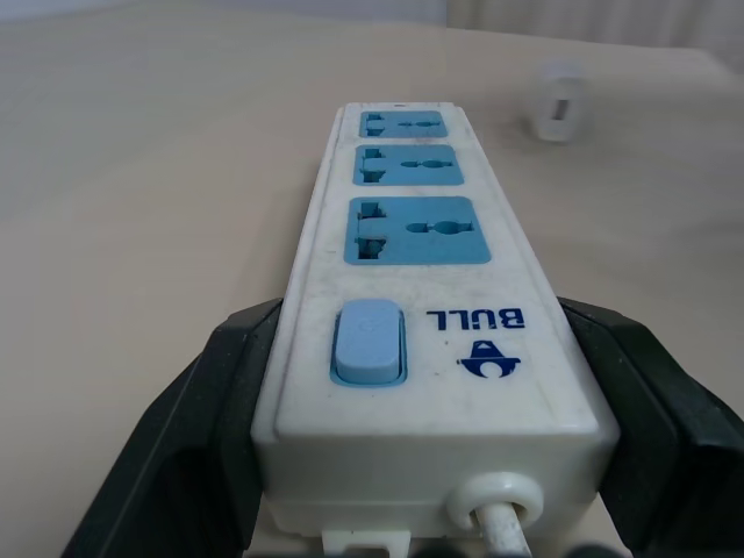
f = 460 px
Of the two sideways gaps around the white charger, is the gap to the left border the larger one? Answer in JSON.
Answer:
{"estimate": "yes"}
If a level laser beam moves upward across the image from its bottom, which of the white charger or the blue rocker switch does it cross first? Answer in JSON.
Answer:
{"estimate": "the blue rocker switch"}
Suppose you skip the white charger except when it is farther from the camera than the blue rocker switch. Do you skip the white charger? Answer in JSON.
Answer:
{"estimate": "no"}
Which object has less sideways clearance from the picture's left border, the blue rocker switch or the white charger? Answer in JSON.
Answer:
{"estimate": "the blue rocker switch"}
If you crop this photo from the bottom edge upward, is the blue rocker switch the last of the two to be cut away, compared with the white charger? Answer in JSON.
Answer:
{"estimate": "no"}
Suppose the white charger were placed in the blue rocker switch's spot. Would it appear smaller in the camera image than it does now? Answer in JSON.
Answer:
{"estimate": "no"}
